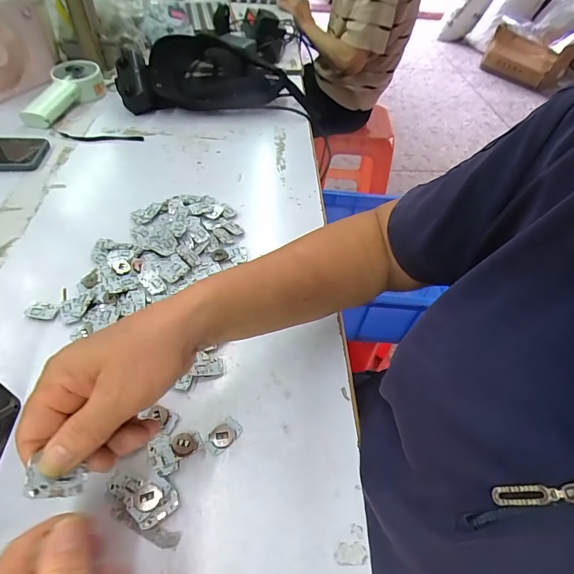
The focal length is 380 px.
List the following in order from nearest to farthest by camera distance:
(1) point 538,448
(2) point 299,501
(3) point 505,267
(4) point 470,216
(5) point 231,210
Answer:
(1) point 538,448 → (3) point 505,267 → (4) point 470,216 → (2) point 299,501 → (5) point 231,210

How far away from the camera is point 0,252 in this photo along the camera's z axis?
0.432 metres

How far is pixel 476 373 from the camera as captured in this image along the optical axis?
0.201 m

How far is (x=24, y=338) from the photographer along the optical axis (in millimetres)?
361

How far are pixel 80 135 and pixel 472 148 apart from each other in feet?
7.465

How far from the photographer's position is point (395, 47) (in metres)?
1.131

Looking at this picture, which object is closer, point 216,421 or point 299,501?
point 299,501

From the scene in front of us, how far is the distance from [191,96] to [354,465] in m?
0.626

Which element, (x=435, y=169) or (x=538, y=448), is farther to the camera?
(x=435, y=169)

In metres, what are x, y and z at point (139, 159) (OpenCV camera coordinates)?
(-0.218, -0.190, 0.562)

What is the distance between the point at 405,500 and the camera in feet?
0.759

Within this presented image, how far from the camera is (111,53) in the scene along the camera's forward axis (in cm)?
73.1

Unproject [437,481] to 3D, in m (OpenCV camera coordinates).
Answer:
(0.084, 0.108, 0.211)

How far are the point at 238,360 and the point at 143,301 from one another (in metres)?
0.113

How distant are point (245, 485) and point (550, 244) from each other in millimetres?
260

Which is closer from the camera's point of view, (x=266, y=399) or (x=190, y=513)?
(x=190, y=513)

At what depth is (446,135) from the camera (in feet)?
7.962

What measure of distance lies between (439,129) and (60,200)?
2.509 metres

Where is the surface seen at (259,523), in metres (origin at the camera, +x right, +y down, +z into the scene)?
(-0.020, 0.173, 0.277)

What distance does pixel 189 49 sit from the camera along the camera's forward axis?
0.699 m

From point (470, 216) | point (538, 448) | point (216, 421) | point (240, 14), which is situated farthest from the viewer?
point (240, 14)

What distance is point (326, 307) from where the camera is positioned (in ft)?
1.075
